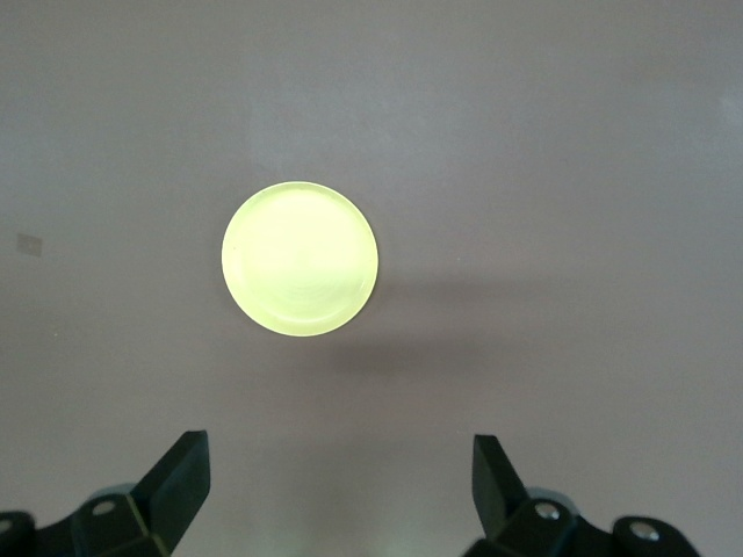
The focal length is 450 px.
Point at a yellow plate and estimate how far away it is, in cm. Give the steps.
Location: (300, 261)
Edges: (222, 259), (377, 259)
Size in pixels = 377 − 222 = 155 px
Real size ≈ 18.8 cm
Depth = focal length × real size / size in pixels = 450 × 18.8 / 155 = 54.6 cm
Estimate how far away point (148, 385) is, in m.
0.581
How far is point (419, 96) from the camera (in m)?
0.519
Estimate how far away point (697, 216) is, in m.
0.538
